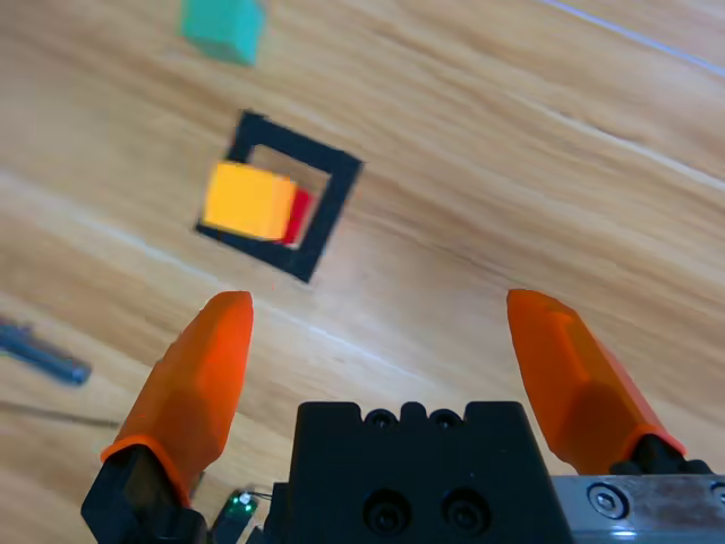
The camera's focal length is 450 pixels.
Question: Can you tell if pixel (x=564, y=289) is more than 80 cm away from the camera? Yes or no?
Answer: no

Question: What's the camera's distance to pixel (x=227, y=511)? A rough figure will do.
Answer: 36 cm

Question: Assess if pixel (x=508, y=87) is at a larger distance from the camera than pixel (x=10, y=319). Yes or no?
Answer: no

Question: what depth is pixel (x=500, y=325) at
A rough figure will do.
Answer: 33 cm

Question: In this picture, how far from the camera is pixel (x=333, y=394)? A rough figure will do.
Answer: 35 cm

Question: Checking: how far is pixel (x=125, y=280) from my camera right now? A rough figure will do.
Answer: 36 cm

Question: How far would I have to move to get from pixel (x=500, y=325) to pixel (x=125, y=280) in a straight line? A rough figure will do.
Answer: 30 cm

